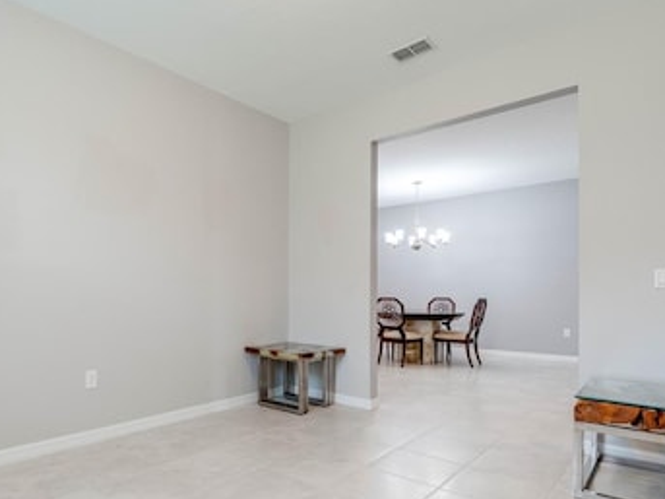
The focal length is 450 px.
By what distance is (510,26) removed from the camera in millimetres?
3130

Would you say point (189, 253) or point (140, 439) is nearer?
point (140, 439)

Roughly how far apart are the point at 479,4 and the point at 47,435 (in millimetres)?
3624

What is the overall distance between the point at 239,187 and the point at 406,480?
2.69m

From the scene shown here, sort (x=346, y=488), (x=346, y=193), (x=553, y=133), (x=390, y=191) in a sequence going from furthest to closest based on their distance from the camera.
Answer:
(x=390, y=191) > (x=553, y=133) > (x=346, y=193) > (x=346, y=488)

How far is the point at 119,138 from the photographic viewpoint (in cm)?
308

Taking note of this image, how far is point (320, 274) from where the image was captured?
13.7ft

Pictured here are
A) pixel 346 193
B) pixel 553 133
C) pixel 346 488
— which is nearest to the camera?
pixel 346 488

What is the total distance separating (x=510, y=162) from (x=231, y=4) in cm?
468

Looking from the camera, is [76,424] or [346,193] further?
[346,193]

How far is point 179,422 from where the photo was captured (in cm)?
320

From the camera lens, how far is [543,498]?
215 centimetres

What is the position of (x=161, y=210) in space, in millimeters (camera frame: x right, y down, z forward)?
(-1292, -271, 3311)

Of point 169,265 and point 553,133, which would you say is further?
point 553,133

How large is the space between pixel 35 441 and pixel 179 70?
2749 millimetres

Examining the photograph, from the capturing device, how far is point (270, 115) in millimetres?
4350

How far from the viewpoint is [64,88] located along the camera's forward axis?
9.25 feet

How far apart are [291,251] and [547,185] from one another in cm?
494

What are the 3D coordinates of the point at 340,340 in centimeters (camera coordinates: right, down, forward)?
(4, 83, 398)

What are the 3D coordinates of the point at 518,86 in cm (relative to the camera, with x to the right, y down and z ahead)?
(119, -104, 329)

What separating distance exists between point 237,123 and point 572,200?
5.42 meters

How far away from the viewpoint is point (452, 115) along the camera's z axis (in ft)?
11.7

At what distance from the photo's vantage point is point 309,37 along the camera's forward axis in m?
3.18
